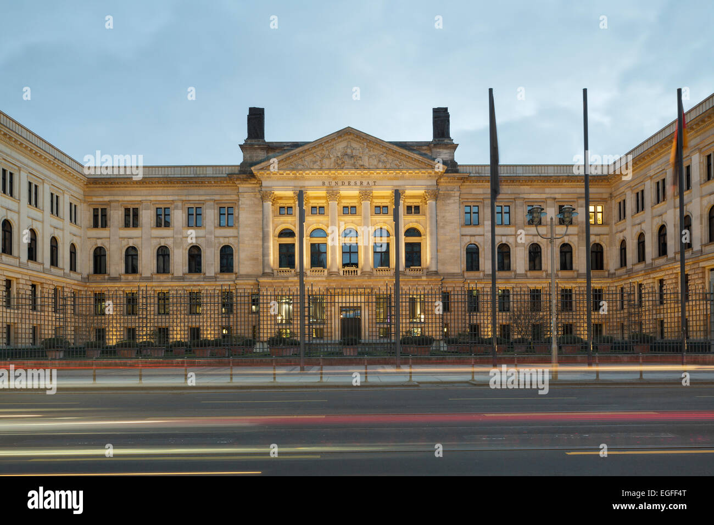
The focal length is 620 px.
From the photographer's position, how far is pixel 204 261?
66.9 meters

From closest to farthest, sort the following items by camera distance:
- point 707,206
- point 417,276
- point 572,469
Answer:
point 572,469
point 707,206
point 417,276

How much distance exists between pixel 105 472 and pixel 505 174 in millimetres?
63265

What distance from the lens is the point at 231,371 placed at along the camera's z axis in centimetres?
2200

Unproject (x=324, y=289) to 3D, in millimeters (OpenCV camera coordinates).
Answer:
(-3216, 2666, 61625)

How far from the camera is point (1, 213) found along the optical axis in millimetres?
49375

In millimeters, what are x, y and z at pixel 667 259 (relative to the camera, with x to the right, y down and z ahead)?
(26246, -256, 52125)

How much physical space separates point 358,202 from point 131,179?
79.8 ft

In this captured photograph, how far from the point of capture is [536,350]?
35.6 metres

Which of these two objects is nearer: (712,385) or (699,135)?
(712,385)

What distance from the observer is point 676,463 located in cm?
827

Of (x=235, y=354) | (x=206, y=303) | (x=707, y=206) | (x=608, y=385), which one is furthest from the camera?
(x=707, y=206)

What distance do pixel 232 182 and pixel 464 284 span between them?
2688cm

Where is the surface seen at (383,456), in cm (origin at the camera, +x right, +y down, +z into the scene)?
(38, 279, 884)

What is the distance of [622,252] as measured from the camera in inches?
2518

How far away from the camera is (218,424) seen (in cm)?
1207

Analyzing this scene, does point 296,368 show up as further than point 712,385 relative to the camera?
Yes

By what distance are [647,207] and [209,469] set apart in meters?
56.7

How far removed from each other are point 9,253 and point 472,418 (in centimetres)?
4891

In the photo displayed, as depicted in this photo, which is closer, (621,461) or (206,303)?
(621,461)

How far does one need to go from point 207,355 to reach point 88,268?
120 ft

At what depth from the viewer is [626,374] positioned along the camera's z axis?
24938 millimetres

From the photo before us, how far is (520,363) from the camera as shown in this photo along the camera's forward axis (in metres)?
32.2
